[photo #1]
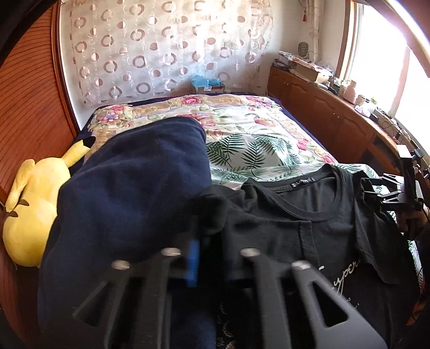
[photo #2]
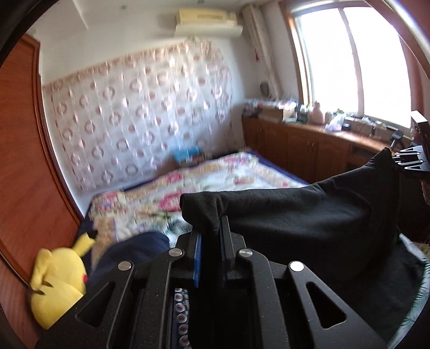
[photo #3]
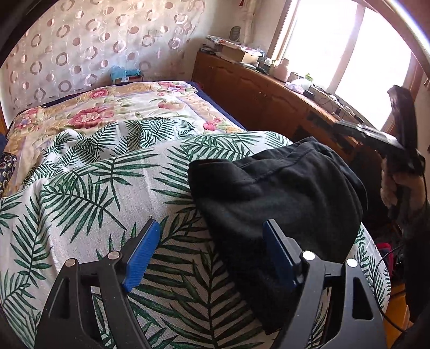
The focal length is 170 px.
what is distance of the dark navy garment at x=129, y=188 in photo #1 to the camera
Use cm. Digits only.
13.0

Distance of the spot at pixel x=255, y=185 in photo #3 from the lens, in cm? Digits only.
15.9

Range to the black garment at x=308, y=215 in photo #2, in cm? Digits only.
17.1

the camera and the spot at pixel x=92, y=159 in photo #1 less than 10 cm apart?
no

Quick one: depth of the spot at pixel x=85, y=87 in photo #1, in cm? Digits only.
119.3

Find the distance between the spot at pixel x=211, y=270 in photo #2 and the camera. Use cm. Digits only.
10.6

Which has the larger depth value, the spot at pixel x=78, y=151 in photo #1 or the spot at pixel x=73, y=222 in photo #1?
spot at pixel x=78, y=151 in photo #1

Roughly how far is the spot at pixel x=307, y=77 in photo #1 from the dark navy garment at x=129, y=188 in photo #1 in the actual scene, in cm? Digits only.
186.7

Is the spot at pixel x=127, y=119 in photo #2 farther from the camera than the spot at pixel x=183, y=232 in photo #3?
yes

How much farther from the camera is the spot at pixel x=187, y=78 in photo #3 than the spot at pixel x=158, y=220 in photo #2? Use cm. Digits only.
94.3

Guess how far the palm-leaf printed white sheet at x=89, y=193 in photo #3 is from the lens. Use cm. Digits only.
14.2

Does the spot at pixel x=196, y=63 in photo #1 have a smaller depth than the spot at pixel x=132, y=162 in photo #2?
yes

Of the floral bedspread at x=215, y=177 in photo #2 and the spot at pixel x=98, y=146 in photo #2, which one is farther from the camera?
spot at pixel x=98, y=146 in photo #2

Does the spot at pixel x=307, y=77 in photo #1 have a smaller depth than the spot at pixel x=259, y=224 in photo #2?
no

